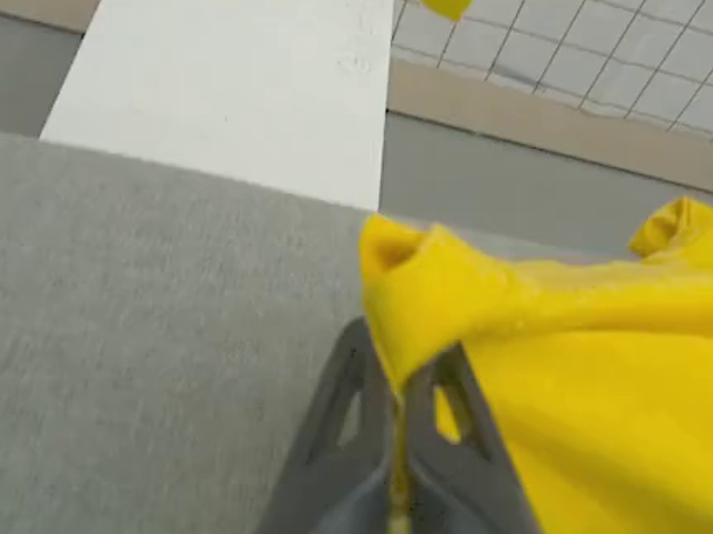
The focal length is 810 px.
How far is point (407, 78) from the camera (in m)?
0.791
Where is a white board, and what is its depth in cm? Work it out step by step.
Position in the image: (234, 58)
Endpoints: (89, 27), (385, 90)
Size in the image = √((385 - 89)² + (90 - 27)²) = 303 px
Actual size ≈ 22.2 cm
Depth = focal length × actual size / size in the image = 810 × 22.2 / 303 = 59.3 cm
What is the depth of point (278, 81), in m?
0.602
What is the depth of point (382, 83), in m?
0.628
